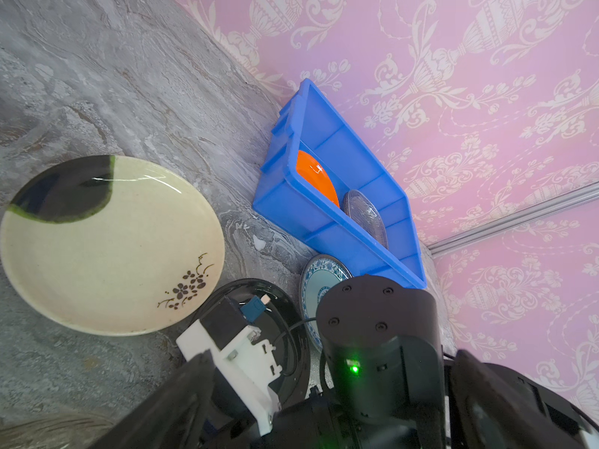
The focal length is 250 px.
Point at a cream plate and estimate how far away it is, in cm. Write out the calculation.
Location: (112, 248)
Endpoints: (107, 334), (116, 156)
Size in the image = √((116 − 107)² + (334 − 156)²) = 178 px
True size ≈ 14.4 cm
Depth = focal length × true size / size in the image = 250 × 14.4 / 178 = 20.2 cm
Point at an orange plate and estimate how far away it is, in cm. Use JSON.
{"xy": [309, 169], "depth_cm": 45.4}
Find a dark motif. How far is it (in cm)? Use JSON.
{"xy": [184, 292], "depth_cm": 23.9}
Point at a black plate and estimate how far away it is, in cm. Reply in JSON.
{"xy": [289, 387], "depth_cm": 28.1}
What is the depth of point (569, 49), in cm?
48.8
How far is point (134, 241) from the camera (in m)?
0.227
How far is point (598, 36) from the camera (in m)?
0.472
